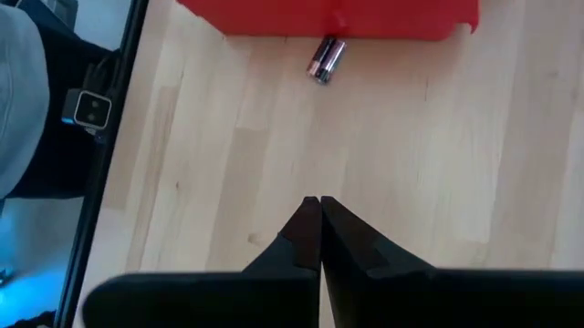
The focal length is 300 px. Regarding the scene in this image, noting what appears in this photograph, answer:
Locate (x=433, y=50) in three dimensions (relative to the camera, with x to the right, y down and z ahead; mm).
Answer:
(148, -117, 305)

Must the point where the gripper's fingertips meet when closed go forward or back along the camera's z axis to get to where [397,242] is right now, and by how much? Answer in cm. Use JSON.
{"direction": "forward", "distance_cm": 18.4}

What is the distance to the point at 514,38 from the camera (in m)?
0.28

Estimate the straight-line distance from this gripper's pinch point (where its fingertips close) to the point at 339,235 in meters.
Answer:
0.03

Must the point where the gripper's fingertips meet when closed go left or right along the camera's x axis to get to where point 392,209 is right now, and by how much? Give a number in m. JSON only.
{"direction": "right", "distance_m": 0.092}

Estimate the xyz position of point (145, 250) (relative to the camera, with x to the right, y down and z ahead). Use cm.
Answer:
(-18.7, 11.2, 38.0)

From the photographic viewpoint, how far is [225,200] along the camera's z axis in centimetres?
35.5

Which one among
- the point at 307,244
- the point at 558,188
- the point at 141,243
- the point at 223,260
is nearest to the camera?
the point at 307,244

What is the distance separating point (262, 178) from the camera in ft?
1.13

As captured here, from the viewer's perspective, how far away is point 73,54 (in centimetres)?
39.8

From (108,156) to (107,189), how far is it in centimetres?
4.7

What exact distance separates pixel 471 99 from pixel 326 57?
0.15 metres

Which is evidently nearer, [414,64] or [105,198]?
[414,64]

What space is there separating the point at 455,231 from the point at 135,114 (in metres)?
0.42

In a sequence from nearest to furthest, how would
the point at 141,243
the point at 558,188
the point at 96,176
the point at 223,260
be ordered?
1. the point at 558,188
2. the point at 223,260
3. the point at 141,243
4. the point at 96,176

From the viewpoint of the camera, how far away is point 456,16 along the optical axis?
9.87 inches

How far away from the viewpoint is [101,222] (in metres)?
0.41

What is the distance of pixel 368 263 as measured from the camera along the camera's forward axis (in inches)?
2.41

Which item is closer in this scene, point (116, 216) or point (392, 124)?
point (392, 124)

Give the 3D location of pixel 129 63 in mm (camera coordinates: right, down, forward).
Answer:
(-235, -146, 429)

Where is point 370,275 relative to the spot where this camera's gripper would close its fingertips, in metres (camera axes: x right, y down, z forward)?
(0.005, 0.003, -0.052)

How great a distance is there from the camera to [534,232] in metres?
0.26

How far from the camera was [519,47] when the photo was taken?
28.2 cm

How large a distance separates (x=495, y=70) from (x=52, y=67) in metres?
0.53

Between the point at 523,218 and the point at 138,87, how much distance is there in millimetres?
479

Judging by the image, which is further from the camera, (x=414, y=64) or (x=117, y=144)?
(x=117, y=144)

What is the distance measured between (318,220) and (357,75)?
0.902ft
